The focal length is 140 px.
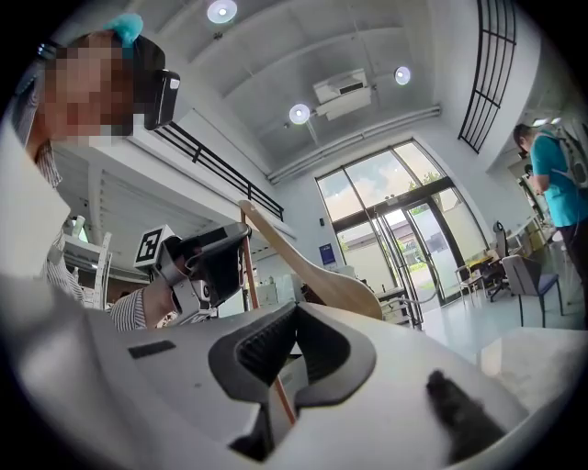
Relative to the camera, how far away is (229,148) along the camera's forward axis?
306.0 cm

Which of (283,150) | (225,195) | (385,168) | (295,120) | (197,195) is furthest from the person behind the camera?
(283,150)

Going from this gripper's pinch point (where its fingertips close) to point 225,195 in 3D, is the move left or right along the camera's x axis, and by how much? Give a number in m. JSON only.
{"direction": "left", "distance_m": 1.063}

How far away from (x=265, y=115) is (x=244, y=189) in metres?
2.683

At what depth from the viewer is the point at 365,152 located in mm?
3876

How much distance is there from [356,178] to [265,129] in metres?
3.355

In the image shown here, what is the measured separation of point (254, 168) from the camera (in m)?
3.933

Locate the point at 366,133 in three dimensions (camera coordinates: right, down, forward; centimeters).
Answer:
(211.9, -308.4, 345.8)

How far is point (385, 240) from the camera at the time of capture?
103.55 inches

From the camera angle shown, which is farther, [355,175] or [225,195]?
[355,175]

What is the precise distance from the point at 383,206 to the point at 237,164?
3.901 meters

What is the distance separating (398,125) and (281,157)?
4225mm

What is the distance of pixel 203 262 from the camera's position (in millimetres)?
182

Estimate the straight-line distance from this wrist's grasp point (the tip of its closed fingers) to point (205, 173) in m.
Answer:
2.146

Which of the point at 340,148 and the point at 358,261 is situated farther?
the point at 340,148

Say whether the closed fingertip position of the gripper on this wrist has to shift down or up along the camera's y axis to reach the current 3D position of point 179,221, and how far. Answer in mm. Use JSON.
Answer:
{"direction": "up", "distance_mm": 278}

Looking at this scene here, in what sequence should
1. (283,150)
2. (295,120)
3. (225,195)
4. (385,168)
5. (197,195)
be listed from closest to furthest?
1. (197,195)
2. (225,195)
3. (295,120)
4. (385,168)
5. (283,150)

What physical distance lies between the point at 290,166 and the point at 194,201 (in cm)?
351.5

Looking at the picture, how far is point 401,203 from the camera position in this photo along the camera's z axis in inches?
118.30

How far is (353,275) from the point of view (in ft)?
8.874

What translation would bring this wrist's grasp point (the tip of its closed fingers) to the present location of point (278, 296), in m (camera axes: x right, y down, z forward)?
(-0.423, 1.414, 2.961)

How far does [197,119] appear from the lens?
2.215m

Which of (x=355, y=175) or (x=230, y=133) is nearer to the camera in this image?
(x=230, y=133)

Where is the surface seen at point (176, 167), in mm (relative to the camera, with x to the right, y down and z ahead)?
(-1434, -789, 1249)

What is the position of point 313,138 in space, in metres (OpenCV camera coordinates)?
(0.515, -2.979, 3.803)

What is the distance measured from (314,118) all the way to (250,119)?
205.0cm

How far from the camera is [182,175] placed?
4.422 ft
